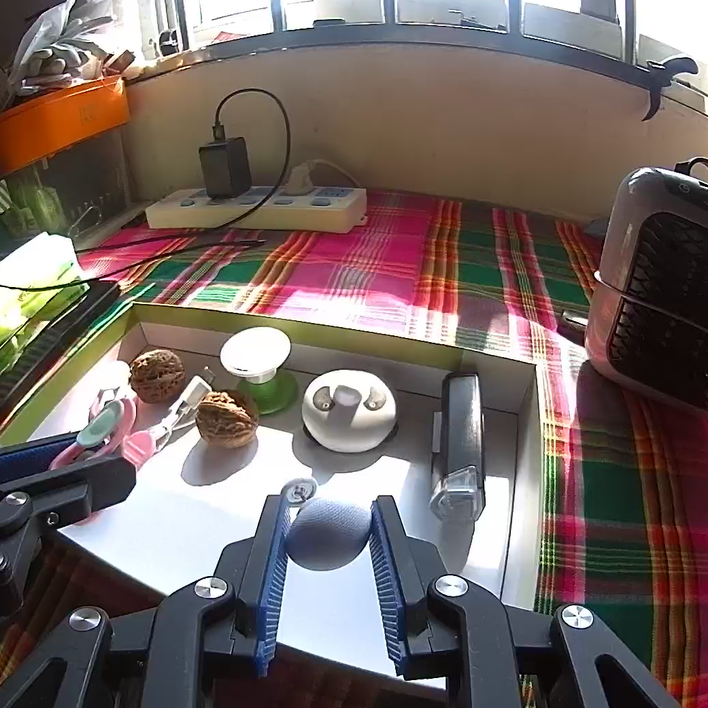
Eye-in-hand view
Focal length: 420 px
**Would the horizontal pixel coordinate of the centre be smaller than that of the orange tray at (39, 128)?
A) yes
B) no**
B) no

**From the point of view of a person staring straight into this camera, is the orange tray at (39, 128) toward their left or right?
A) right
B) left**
A) right

